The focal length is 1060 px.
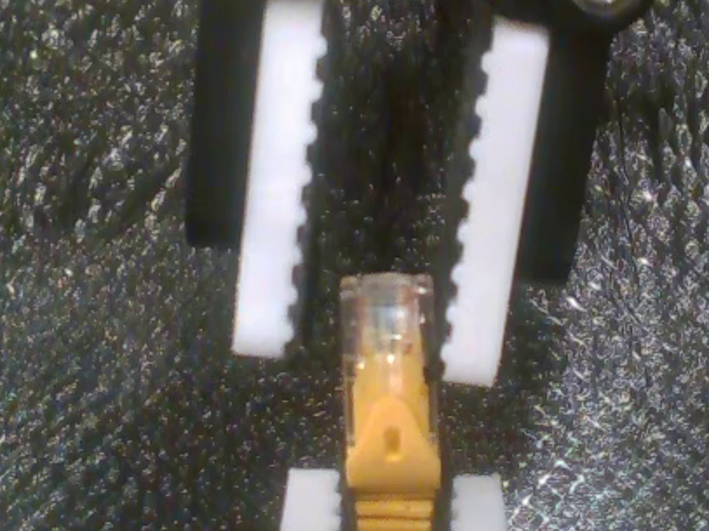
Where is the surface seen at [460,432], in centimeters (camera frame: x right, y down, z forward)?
(3.8, 6.0, 37.6)

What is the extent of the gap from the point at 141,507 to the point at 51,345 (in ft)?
0.218

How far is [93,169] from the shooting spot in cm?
39.0

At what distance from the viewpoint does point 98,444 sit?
0.384 metres

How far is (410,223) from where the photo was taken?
0.380 meters

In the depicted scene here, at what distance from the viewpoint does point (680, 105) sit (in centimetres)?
37.6

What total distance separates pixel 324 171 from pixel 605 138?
0.333 feet

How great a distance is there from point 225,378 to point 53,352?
0.063 m

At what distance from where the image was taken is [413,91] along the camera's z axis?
383mm

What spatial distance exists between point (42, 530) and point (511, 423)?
0.170m

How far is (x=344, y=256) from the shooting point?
1.252 ft

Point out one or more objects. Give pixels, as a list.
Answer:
- orange cable (387,444)

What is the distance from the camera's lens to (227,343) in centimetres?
38.2

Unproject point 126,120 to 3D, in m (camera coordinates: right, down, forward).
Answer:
(-0.082, -0.052, 0.390)

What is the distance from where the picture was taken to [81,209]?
390 millimetres
